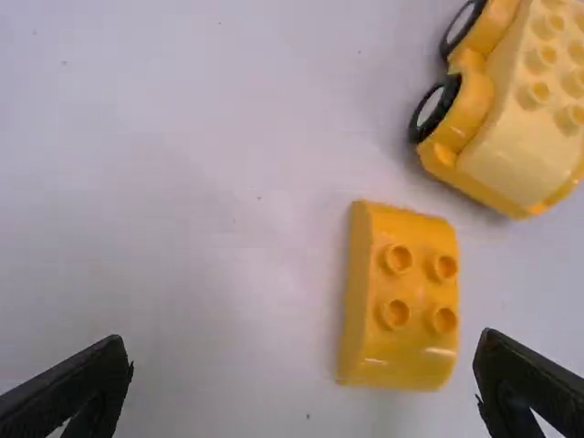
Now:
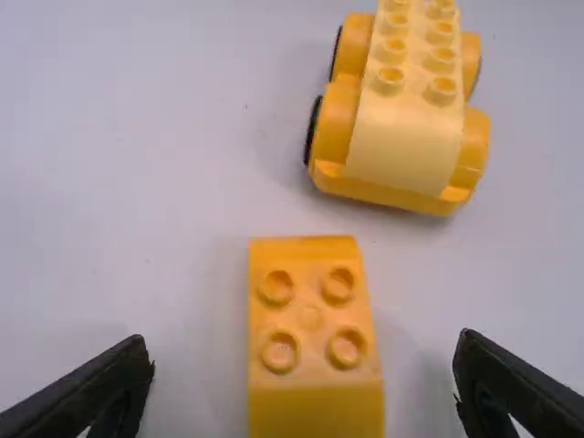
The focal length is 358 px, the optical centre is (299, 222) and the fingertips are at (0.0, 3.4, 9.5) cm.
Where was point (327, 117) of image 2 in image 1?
[463, 107]
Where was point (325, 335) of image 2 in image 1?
[426, 306]
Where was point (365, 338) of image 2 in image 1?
[455, 317]
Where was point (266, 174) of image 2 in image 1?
[370, 132]
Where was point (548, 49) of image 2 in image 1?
out of view
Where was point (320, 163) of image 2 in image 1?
[439, 148]
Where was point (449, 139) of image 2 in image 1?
[563, 167]
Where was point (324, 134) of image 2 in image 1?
[453, 121]
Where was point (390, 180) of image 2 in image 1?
[495, 183]
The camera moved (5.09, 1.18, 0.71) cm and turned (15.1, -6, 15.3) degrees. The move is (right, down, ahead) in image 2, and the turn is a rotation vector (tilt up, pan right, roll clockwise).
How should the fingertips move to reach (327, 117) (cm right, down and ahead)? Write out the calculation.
Same point in image 1: (463, 107)
Lens distortion: small
Without the rotation = (463, 107) rotated by (-15.1, 6, -15.3) degrees = (474, 158)
Shift in x = 474 - 327 = 147 px
Pixels from centre = 474 - 299 = 175 px
Depth = (focal length * move right - pixels from centre * move ahead) / shift = (358 * 5.09 - 175 * 0.71) / 147 = (1822.22 - 124.25) / 147 = 1697.97 / 147 = 11.6 cm
Right of the camera = (x - centre x) * depth / focal length = (327 - 299) * 11.6 / 358 = 0.9 cm
Down from the camera = (y - centre y) * depth / focal length = (117 - 222) * 11.6 / 358 = -3.4 cm
Offset = (right, down, depth) - fingertips = (0.9, -3.4, 11.6) - (0.0, 3.4, 9.5) = (0.9, -6.8, 2.1) cm
Between the fingers? no
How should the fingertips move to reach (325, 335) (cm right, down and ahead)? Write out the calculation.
Same point in image 1: (426, 306)
Lens distortion: small
Without the rotation = (426, 306) rotated by (-15.1, 6, -15.3) degrees = (518, 371)
Shift in x = 518 - 325 = 193 px
Pixels from centre = 518 - 299 = 219 px
Depth = (focal length * move right - pixels from centre * move ahead) / shift = (358 * 5.09 - 219 * 0.71) / 193 = (1822.22 - 155.49) / 193 = 1666.73 / 193 = 8.6 cm
Right of the camera = (x - centre x) * depth / focal length = (325 - 299) * 8.6 / 358 = 0.6 cm
Down from the camera = (y - centre y) * depth / focal length = (335 - 222) * 8.6 / 358 = 2.7 cm
Offset = (right, down, depth) - fingertips = (0.6, 2.7, 8.6) - (0.0, 3.4, 9.5) = (0.6, -0.7, -0.9) cm
Between the fingers? maybe
